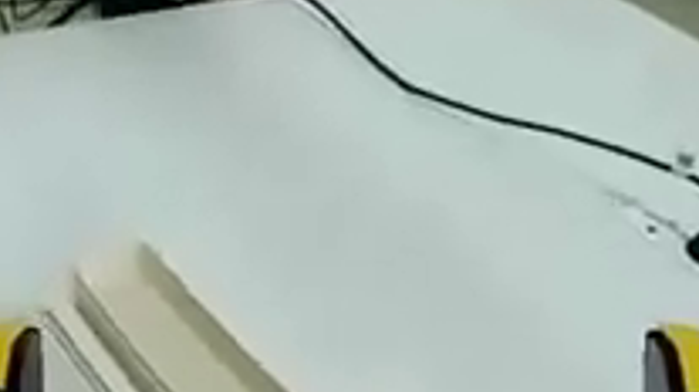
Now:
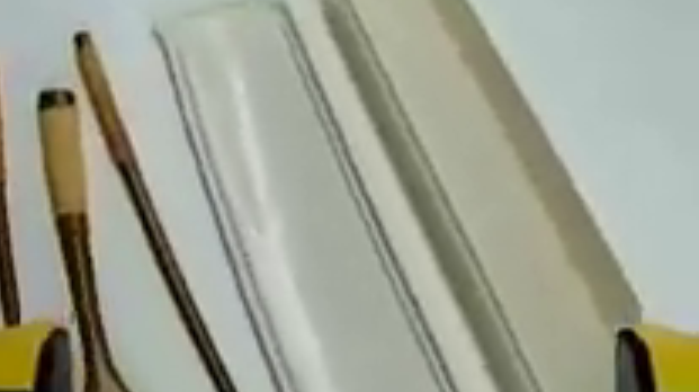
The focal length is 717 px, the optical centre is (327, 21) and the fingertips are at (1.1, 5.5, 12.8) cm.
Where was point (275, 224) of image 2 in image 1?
out of view
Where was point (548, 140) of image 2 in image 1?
[260, 366]
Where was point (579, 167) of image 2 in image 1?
[294, 382]
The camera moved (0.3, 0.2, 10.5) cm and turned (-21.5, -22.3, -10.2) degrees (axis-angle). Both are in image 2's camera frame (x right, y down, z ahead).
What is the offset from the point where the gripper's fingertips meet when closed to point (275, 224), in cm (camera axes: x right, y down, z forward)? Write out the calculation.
In image 1: out of view, so can't triangulate
Depth ~ 25.1 cm
Right of the camera ~ -1.9 cm
Down from the camera ~ 7.4 cm
Offset = (right, down, depth) - fingertips = (-1.9, 7.4, 25.1) - (1.1, 5.5, 12.8) = (-3.0, 1.9, 12.3) cm
Would the fingertips close on that exact spot? no
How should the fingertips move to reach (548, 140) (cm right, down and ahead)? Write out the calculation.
In image 1: (260, 366)
Lens distortion: too large to triangulate
Depth ~ 26.2 cm
Right of the camera ~ 8.5 cm
Down from the camera ~ 4.5 cm
Offset = (right, down, depth) - fingertips = (8.5, 4.5, 26.2) - (1.1, 5.5, 12.8) = (7.4, -1.0, 13.4) cm
Would the fingertips close on that exact spot? no
